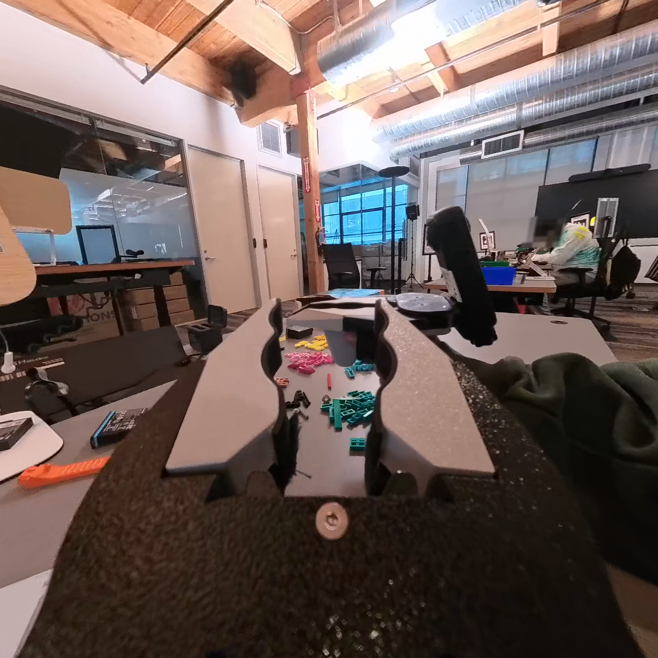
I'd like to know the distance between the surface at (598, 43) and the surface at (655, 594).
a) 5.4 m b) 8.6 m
a
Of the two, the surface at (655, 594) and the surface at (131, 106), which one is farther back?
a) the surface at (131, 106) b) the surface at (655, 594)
a
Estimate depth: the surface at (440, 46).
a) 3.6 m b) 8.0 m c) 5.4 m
a
